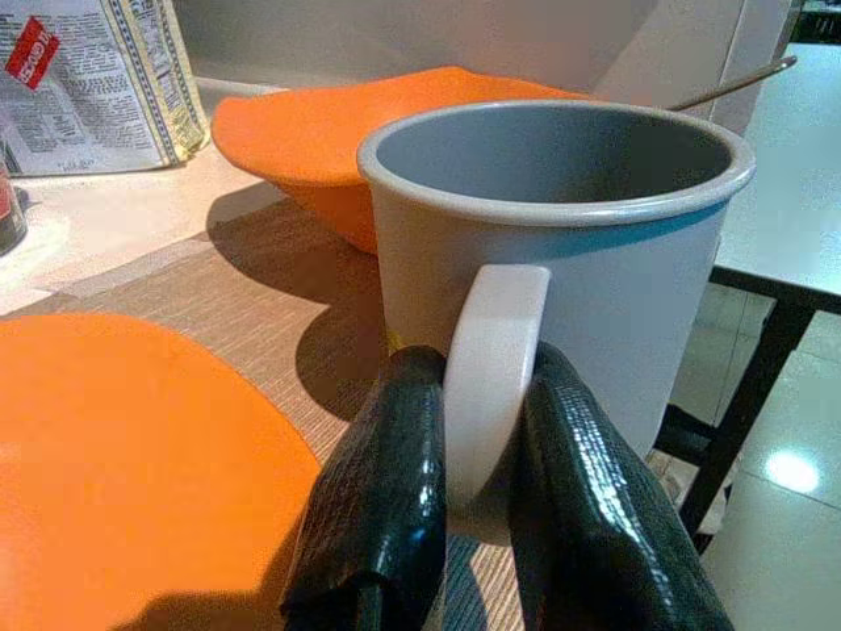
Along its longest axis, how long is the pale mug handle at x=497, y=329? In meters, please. 0.046m.
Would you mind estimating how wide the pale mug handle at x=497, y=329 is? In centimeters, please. 1.1cm.
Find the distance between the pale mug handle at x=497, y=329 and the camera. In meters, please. 0.083m.
